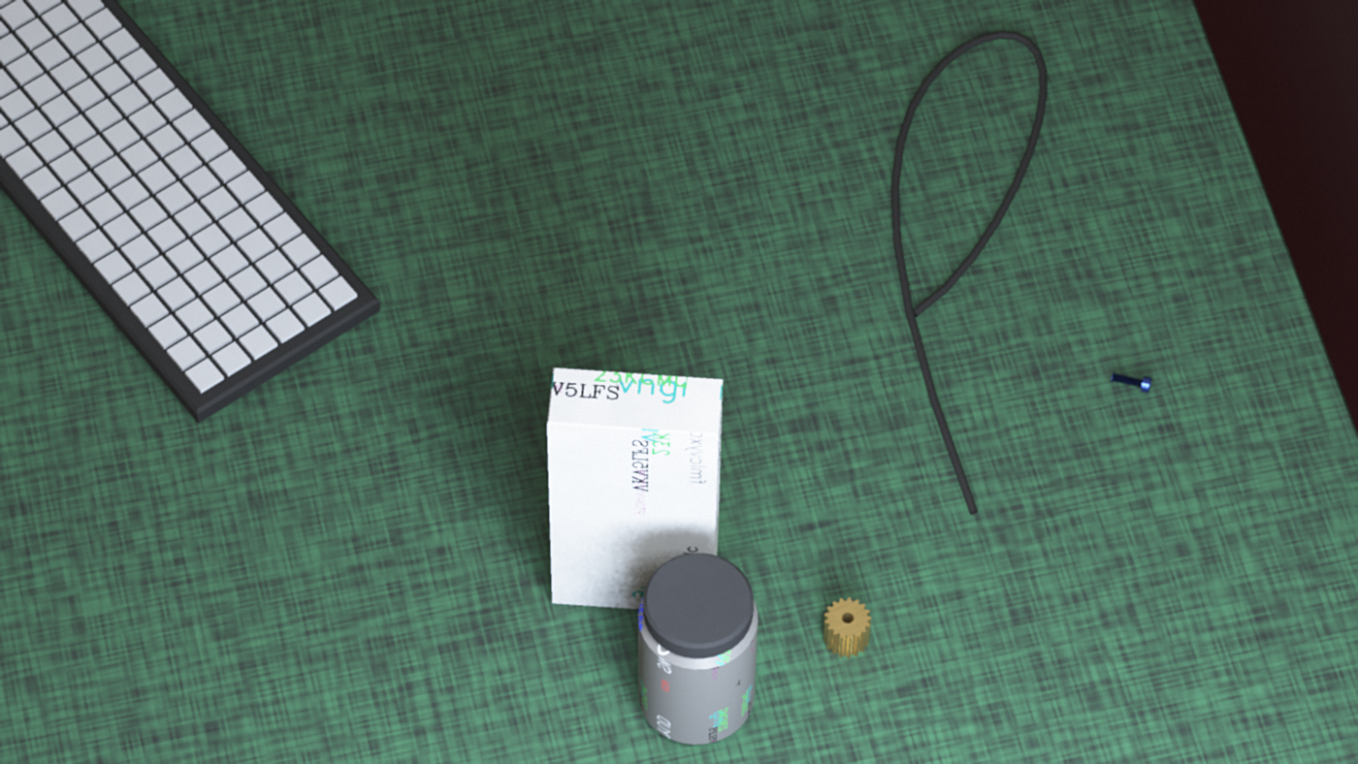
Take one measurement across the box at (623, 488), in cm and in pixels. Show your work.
Physical size ≈ 9.3 cm
Endpoints: (549, 486), (719, 491)
Size in pixels = √((719 - 549)² + (491 - 486)²) = 170 px
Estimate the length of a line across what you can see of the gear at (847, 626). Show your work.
Physical size ≈ 3.2 cm
Endpoints: (847, 599), (847, 656)
Size in pixels = 656 - 599 = 57 px
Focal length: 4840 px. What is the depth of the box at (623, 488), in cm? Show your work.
Depth = focal length × physical size / size in pixels = 4840 × 9.3 / 170 = 264.8 cm
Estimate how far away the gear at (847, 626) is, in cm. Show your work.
Depth = focal length × physical size / size in pixels = 4840 × 3.2 / 57 = 271.7 cm
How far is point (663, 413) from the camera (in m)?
2.59
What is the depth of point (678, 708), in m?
2.67
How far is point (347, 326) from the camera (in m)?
2.85
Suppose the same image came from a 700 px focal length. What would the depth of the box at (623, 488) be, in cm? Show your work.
Depth = focal length × physical size / size in pixels = 700 × 9.3 / 170 = 38.3 cm
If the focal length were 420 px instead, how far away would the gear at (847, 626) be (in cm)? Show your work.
Depth = focal length × physical size / size in pixels = 420 × 3.2 / 57 = 23.6 cm
